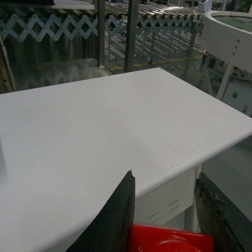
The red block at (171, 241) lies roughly 1.3 inches from the fingertips.
